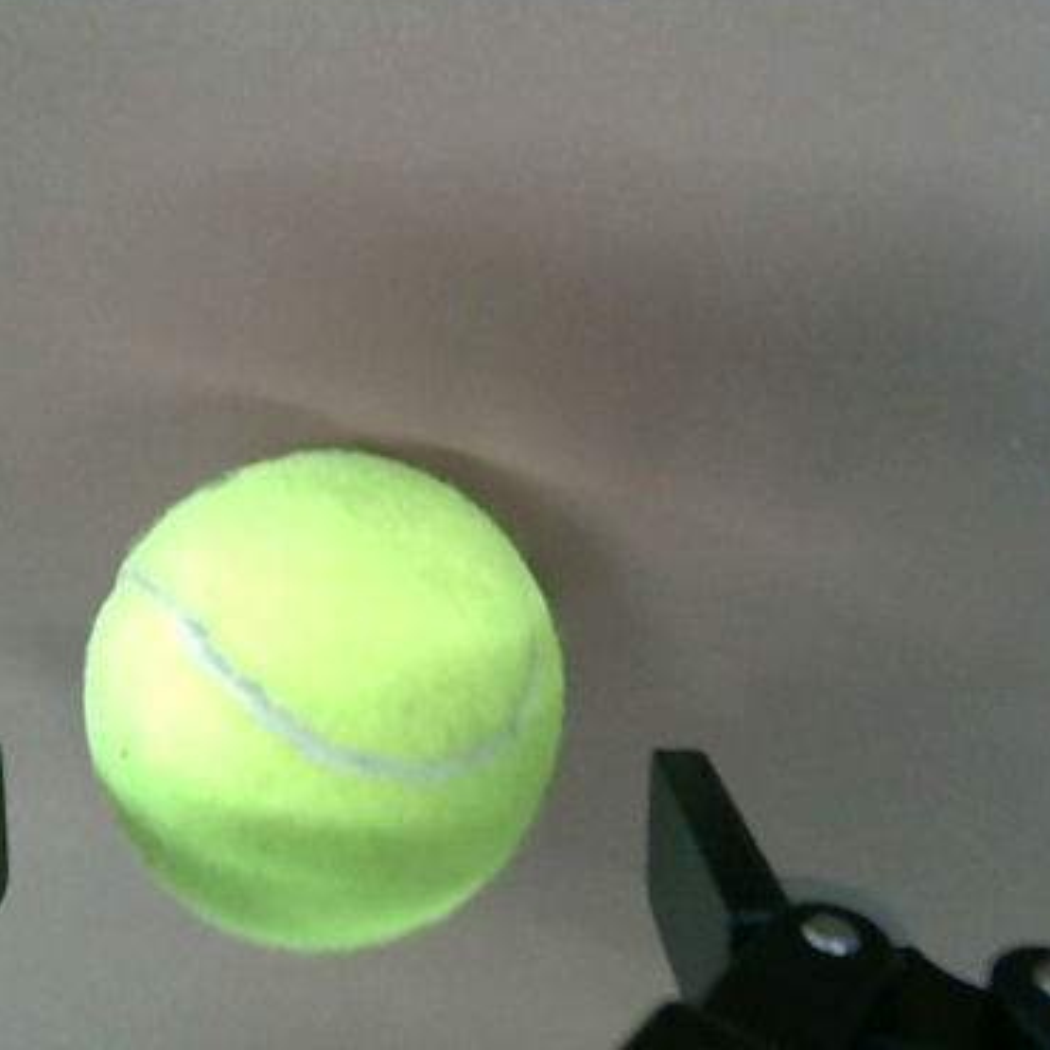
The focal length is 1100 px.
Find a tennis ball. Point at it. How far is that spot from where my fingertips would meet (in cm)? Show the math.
Where the fingertips would meet: pixel (337, 773), depth: about 16.4 cm
Tennis ball: pixel (324, 696), depth: about 13.4 cm
Forward = object depth - fingertip depth = 13.4 - 16.4 = -3.0 cm
Right of the fingertips: about 0.0 cm
Down from the fingertips: about -2.0 cm
Distance = sqrt(forward^2 + right^2 + down^2) = sqrt((-3.0)^2 + 0.0^2 + (-2.0)^2) = 3.6 cm
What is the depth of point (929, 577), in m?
0.176
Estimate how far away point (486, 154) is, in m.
0.162
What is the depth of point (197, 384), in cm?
17.9
